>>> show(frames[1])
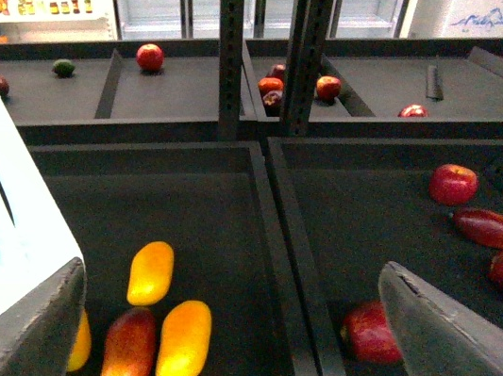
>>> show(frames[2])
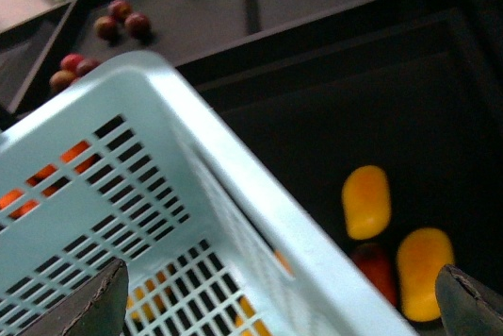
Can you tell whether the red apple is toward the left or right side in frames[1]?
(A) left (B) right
A
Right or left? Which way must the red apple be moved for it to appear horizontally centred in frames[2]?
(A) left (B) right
B
